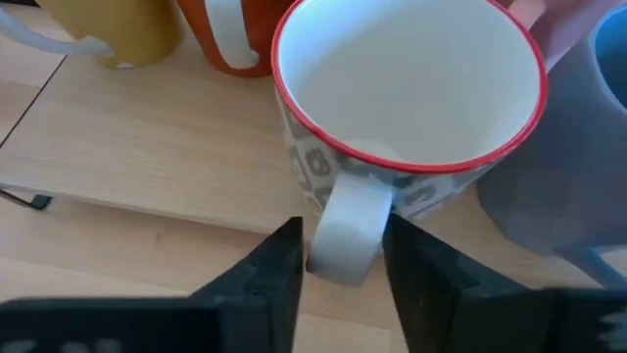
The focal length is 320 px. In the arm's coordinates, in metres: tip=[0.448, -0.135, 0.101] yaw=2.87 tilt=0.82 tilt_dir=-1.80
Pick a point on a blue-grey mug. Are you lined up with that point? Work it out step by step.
Blue-grey mug: pixel (554, 190)
Spot straight below the gripper: (346, 232)
Error right in the image ~ 0.087 m
Error up in the image ~ 0.021 m
Image right, in the arm's axes = (cos(yaw), sin(yaw)) = (cos(2.87), sin(2.87)) = (-0.963, 0.268)
Image up, in the arm's axes = (-sin(yaw), cos(yaw)) = (-0.268, -0.963)
Move = error right * image right + error up * image up = 0.087 * (-0.963, 0.268) + 0.021 * (-0.268, -0.963) = (-0.089, 0.003) m
Goal = tip + move = (0.448, -0.135) + (-0.089, 0.003) = (0.359, -0.132) m
Length of the move = sqrt((-0.089)**2 + 0.003**2) = 0.089 m
Lined up (within 0.02 m)? 0.089 >= 0.02, so no
